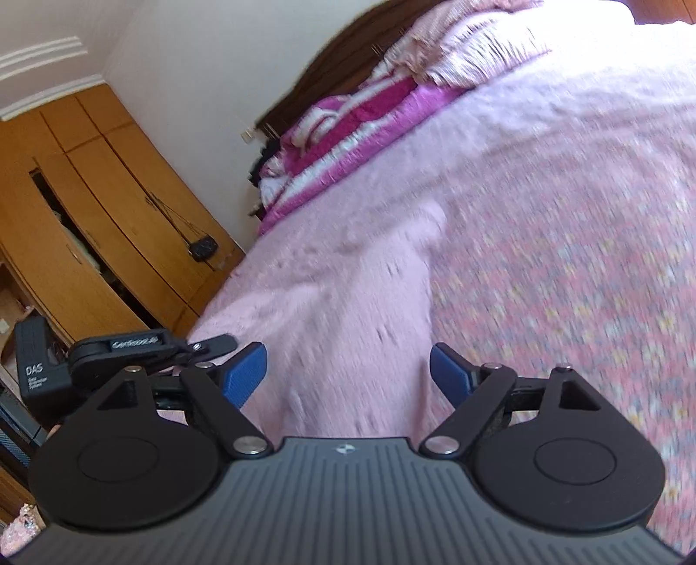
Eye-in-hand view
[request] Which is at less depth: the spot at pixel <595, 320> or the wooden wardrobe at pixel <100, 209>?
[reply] The spot at pixel <595, 320>
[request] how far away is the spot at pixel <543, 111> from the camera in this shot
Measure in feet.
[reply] Around 1.3 ft
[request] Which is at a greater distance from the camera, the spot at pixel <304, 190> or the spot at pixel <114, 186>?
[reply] The spot at pixel <114, 186>
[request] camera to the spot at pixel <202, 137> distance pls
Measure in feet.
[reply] Around 7.3 ft
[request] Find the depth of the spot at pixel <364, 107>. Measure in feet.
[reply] Around 4.7 ft
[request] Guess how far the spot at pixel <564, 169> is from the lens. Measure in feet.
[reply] Around 0.8 ft
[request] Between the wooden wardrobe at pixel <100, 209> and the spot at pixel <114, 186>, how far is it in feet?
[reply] Around 0.9 ft
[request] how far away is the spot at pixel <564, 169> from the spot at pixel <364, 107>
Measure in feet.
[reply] Around 4.6 ft
